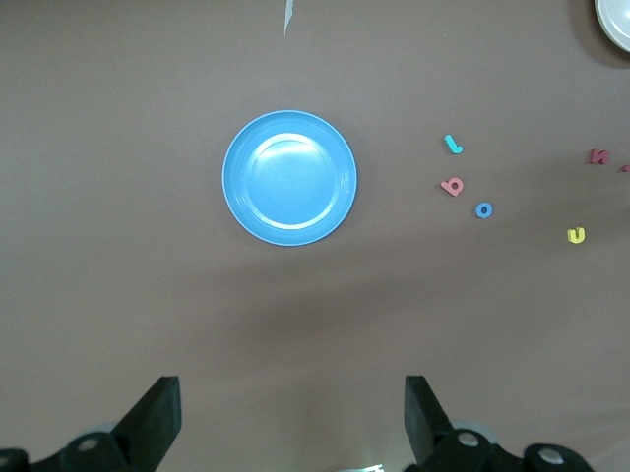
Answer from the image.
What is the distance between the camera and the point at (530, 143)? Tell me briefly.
58.8 cm, roughly.

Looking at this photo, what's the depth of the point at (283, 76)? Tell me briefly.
55.8 cm from the camera.

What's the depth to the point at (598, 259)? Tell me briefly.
Depth: 62.5 cm.

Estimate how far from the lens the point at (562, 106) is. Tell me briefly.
57.9 cm from the camera.

